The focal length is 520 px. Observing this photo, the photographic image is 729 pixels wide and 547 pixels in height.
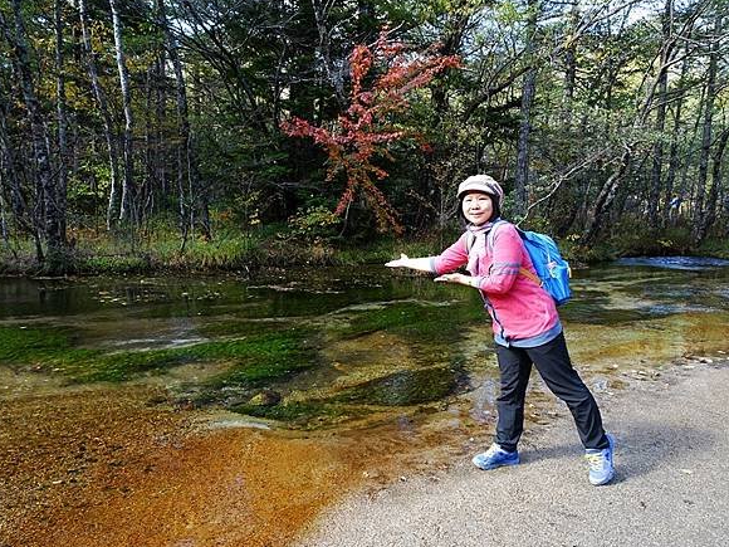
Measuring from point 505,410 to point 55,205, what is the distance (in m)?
10.7

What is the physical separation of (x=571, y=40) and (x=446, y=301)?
8016 mm

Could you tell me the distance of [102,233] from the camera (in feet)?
43.0

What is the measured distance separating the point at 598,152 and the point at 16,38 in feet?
40.6

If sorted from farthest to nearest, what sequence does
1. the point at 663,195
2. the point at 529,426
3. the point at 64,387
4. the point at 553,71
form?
the point at 663,195 → the point at 553,71 → the point at 64,387 → the point at 529,426

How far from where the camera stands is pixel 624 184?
775 inches

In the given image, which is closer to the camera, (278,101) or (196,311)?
(196,311)

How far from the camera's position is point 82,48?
15.0 metres

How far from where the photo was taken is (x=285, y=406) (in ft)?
13.3

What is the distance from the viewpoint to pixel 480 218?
111 inches

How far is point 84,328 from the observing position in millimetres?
6683

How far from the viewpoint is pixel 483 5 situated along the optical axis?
45.2ft

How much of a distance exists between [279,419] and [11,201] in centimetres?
1140

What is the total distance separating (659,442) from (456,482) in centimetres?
146

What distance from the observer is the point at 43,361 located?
205 inches

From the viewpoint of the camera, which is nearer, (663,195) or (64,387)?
(64,387)

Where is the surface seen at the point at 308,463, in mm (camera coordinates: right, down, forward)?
(-323, 1096, 3004)

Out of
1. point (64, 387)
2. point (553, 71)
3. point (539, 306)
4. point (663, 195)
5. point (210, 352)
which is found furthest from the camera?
point (663, 195)

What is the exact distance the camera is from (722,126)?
76.7ft

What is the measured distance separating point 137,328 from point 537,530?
574cm

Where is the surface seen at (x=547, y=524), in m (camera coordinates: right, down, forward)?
(0.85, 1.16, 2.41)

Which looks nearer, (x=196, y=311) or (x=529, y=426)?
(x=529, y=426)

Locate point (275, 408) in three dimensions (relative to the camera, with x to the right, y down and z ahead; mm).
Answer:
(-685, 1039, 4016)
